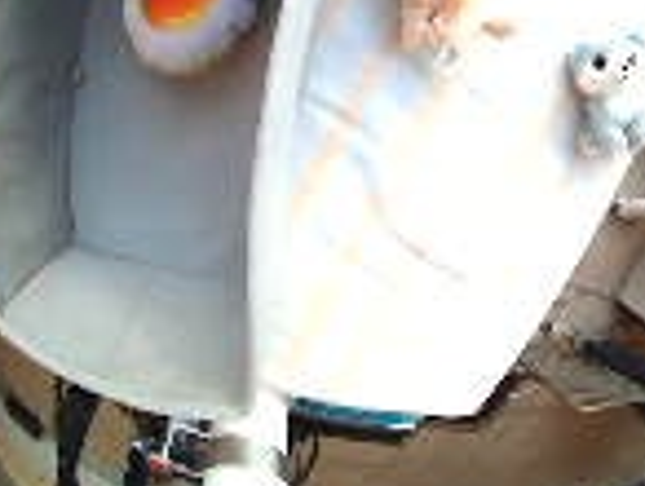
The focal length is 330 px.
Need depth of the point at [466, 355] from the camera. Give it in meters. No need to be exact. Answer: That's 0.42 m.
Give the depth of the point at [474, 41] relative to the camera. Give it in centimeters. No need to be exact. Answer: Maybe 25 cm.
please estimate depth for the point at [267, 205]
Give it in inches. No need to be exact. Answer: About 7 in from the camera.
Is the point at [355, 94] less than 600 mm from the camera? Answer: yes
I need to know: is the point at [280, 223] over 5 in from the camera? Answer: yes
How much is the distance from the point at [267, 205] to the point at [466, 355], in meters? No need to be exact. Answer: Roughly 0.35 m.
